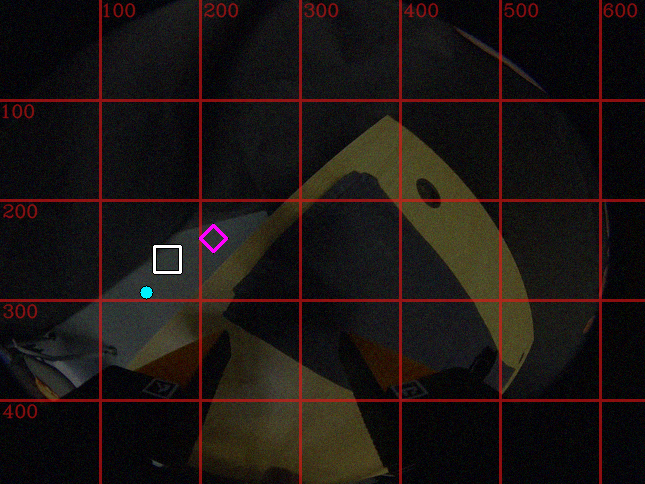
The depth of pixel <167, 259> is 85.2 centimetres.
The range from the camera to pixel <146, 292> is 77.5 centimetres.
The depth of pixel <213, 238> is 97.3 centimetres.
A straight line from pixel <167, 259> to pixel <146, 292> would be 23.2 centimetres long.
